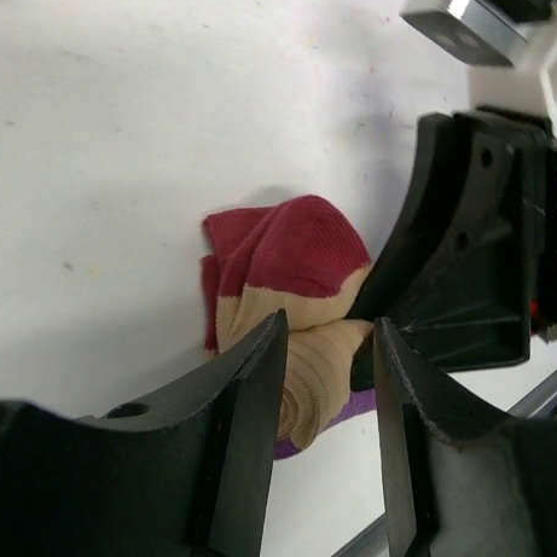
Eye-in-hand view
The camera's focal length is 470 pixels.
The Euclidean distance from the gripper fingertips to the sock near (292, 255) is 6.3 cm.
